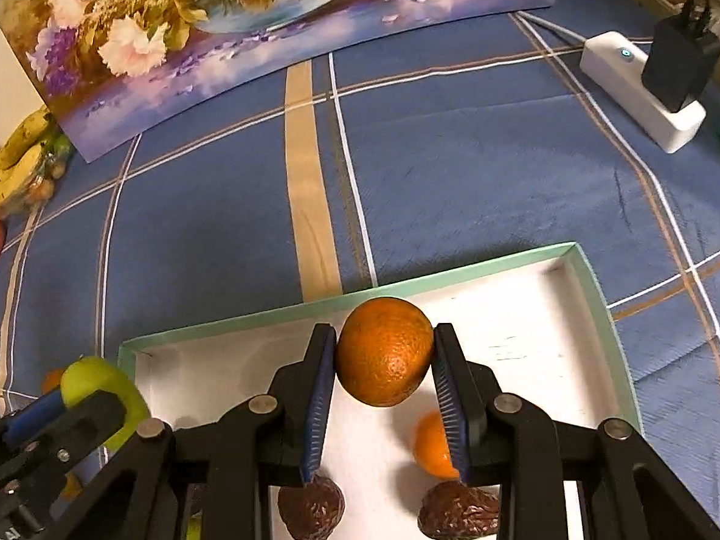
[request] To drag the tray @ (531, 315) toward the centre of the photo, which way should it be pulled, right or left?
[reply] left
[request] If a scanner moves across this frame left to right, which of the power strip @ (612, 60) or the small tan round fruit @ (382, 357) gets scanned earlier?
[reply] the small tan round fruit
[request] If a crop mistakenly cut the power strip out of the photo, which half was removed, right or left?
[reply] right
[request] Which wording, farther from or closer to, turns 'the power strip is ___ the lens than the small tan round fruit @ (382, 357)' into an incorrect statement?
[reply] closer to
[request] In normalised coordinates running from -1 at the left edge to +1 at the right edge, is the tray @ (531, 315)'s horizontal coordinate positive or negative?
[reply] positive
[request] Rotate this image 180 degrees: would the small tan round fruit @ (382, 357) then appear lower than the power strip?
[reply] no
